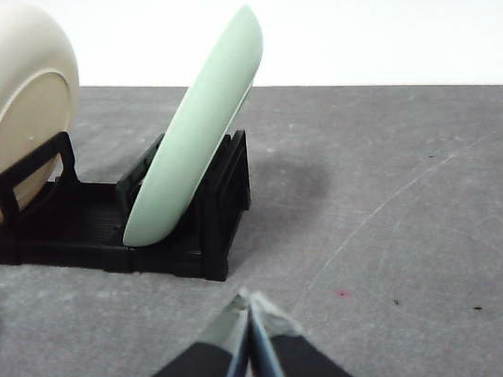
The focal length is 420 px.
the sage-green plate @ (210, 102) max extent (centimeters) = 17
